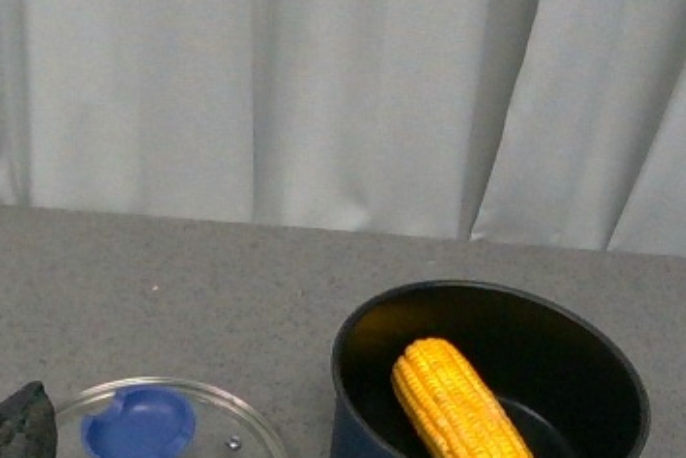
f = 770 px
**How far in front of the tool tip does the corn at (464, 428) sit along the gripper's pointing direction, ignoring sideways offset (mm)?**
Approximately 242 mm.

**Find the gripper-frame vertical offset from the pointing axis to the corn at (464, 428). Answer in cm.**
Move 21.7 cm down.

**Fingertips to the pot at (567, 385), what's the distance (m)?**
About 0.405 m.

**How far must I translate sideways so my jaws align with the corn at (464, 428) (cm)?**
Probably 8.0 cm right.

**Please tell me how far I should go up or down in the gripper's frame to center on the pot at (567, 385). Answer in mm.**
The gripper should go 230 mm down.

